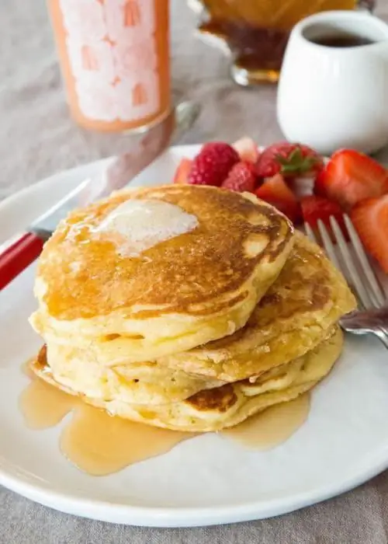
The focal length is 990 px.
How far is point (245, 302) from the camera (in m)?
0.327
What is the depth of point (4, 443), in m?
0.326
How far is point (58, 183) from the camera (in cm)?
44.4
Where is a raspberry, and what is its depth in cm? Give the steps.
Location: (213, 164)
Edge pixels: (191, 183), (232, 148)
Span in pixels = sqrt((232 - 191)^2 + (183 - 148)^2) = 54 px
Real span ≈ 2.4 cm
Depth = focal length * real span / span in pixels = 990 * 2.4 / 54 = 44.0 cm
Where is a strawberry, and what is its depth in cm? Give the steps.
Location: (289, 161)
Edge pixels: (257, 162), (322, 159)
Span in pixels = sqrt((322 - 257)^2 + (162 - 159)^2) = 65 px
Real span ≈ 2.9 cm
Depth = focal length * real span / span in pixels = 990 * 2.9 / 65 = 44.2 cm
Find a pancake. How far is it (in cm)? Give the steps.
Location: (219, 397)
Edge pixels: (36, 374), (327, 374)
Span in pixels = 327 - 36 = 291 px
Real span ≈ 9.9 cm
Depth = focal length * real span / span in pixels = 990 * 9.9 / 291 = 33.7 cm
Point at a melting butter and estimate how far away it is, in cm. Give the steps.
Location: (145, 224)
Edge pixels: (95, 231), (196, 217)
Span in pixels = sqrt((196 - 95)^2 + (231 - 217)^2) = 102 px
Real span ≈ 3.7 cm
Depth = focal length * real span / span in pixels = 990 * 3.7 / 102 = 35.9 cm
